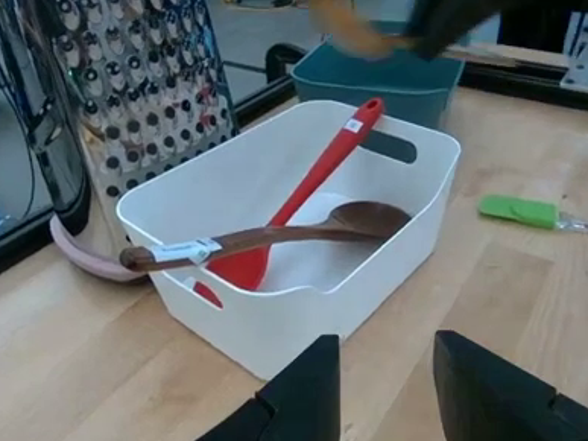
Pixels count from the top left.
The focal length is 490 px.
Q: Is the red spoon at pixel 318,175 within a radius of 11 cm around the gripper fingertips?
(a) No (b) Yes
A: (a)
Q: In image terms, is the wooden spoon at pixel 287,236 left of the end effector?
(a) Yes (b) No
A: (a)
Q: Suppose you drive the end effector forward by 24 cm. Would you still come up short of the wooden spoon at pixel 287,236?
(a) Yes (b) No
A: (b)
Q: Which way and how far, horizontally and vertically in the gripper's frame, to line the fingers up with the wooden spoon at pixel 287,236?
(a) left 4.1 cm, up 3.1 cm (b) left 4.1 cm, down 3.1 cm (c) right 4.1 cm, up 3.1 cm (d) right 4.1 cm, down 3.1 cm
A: (b)
